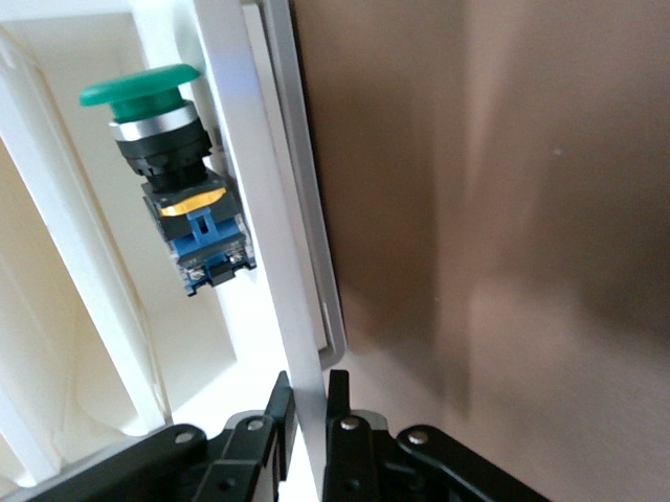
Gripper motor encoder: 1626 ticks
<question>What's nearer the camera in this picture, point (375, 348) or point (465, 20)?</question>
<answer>point (465, 20)</answer>
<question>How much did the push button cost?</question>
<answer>Can't tell from a photo.</answer>
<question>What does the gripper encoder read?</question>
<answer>The gripper motor encoder reads 1626 ticks.</answer>
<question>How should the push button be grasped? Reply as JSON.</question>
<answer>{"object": "push button", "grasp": "hold the sides of the body", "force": "gentle", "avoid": "pressing the cap"}</answer>
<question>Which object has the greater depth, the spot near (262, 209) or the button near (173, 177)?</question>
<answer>button</answer>
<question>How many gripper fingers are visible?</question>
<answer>There are two gripper fingers visible.</answer>
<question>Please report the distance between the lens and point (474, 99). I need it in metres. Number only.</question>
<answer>0.140</answer>
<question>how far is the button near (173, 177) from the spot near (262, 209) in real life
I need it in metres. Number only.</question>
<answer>0.052</answer>
